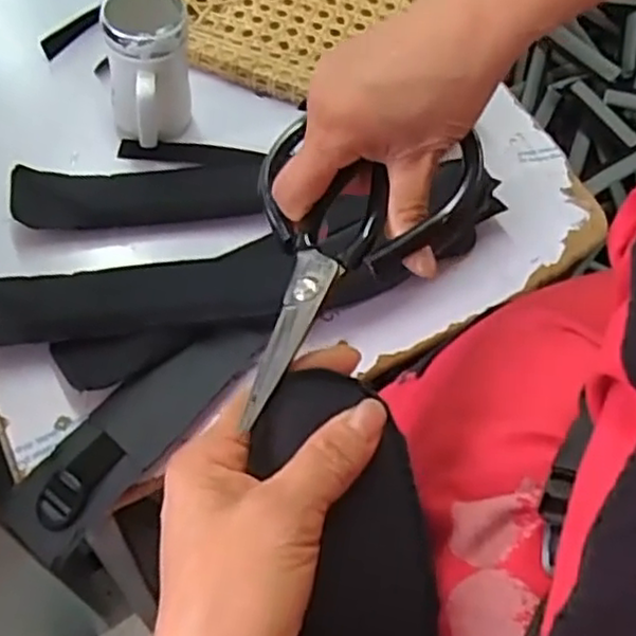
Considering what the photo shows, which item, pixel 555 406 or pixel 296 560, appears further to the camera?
pixel 555 406

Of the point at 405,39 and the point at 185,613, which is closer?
the point at 185,613

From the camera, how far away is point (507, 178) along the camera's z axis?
0.729m

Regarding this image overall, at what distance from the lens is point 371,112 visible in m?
0.302

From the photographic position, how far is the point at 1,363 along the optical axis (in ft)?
1.895

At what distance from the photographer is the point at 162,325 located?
57.9 centimetres

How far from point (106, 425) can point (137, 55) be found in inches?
12.19

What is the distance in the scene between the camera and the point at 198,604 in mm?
246

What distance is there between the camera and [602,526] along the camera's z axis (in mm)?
224

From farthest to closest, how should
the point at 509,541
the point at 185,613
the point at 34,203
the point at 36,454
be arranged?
1. the point at 34,203
2. the point at 36,454
3. the point at 509,541
4. the point at 185,613

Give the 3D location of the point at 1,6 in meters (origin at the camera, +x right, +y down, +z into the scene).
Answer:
(-0.350, -0.344, 0.755)

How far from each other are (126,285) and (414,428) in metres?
0.327

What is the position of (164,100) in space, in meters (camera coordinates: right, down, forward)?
(-0.141, -0.200, 0.641)

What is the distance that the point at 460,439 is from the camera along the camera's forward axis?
309 mm

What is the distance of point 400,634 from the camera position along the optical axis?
1.006ft

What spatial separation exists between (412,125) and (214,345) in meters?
0.326

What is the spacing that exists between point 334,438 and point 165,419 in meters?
0.312

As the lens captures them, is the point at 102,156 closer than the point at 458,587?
No

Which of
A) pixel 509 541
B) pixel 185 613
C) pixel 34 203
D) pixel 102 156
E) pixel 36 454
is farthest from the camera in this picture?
pixel 102 156

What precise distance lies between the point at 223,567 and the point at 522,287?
0.496 m

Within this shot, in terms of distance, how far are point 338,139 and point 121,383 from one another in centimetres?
33.1

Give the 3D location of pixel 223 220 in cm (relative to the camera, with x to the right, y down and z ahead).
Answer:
(-8.6, -9.0, 65.2)

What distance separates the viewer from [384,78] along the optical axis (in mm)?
303
